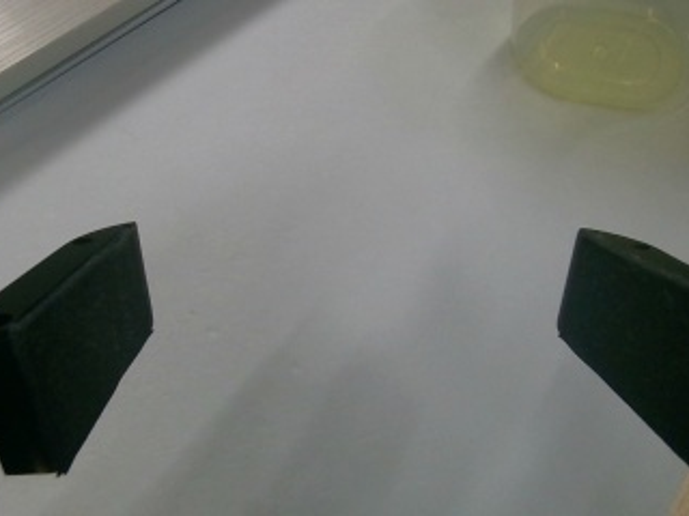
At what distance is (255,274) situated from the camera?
0.504 feet

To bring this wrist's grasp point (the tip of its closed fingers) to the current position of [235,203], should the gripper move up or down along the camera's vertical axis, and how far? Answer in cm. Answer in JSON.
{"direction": "up", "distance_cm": 2.2}

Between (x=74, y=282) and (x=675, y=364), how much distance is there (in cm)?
9.5

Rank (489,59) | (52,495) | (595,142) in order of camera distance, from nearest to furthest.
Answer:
(52,495), (595,142), (489,59)

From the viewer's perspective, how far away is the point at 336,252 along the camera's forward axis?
6.20 inches

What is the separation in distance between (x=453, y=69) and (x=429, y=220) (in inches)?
3.16

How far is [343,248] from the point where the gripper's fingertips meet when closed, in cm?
4.7

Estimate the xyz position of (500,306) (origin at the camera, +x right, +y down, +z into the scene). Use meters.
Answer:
(0.048, 0.015, 0.147)

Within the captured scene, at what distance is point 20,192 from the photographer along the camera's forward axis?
17.2 cm

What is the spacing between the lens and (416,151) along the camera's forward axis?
0.590 feet

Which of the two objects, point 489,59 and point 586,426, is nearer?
point 586,426

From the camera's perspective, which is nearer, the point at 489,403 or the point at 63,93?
the point at 489,403

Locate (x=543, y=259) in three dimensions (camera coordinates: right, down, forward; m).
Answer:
(0.065, 0.000, 0.156)

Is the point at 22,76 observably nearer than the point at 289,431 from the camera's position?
No

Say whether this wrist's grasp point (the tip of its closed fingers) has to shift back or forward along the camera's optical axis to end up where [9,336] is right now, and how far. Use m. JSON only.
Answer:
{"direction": "back", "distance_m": 0.051}

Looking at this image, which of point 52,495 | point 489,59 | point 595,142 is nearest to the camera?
point 52,495

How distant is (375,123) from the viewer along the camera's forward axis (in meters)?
0.188

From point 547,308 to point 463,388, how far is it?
0.125 ft

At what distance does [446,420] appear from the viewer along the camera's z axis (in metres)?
0.130

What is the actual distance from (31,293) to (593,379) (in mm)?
139

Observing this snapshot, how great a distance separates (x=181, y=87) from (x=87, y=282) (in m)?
0.150

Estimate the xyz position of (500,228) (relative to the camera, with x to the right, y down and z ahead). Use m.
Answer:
(0.053, -0.010, 0.162)

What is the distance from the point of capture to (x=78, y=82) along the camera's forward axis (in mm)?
204

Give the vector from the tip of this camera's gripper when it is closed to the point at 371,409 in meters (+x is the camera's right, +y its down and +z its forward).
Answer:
(0.003, 0.041, 0.020)

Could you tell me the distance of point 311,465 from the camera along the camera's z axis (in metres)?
0.124

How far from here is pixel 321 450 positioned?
0.414ft
